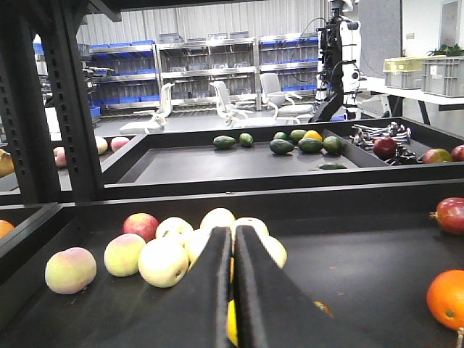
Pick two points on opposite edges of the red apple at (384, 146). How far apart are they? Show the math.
Actual size ~ 7.6 cm
Endpoints: (376, 140), (394, 155)
Size in pixels = sqrt((394 - 376)**2 + (155 - 140)**2) = 23 px
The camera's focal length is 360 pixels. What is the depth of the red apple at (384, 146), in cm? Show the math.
Depth = focal length * actual size / size in pixels = 360 * 7.6 / 23 = 119.0 cm
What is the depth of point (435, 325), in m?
0.497
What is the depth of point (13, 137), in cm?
84.9
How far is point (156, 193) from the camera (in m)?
0.943
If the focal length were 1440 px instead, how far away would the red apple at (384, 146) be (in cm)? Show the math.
Depth = focal length * actual size / size in pixels = 1440 * 7.6 / 23 = 475.8 cm
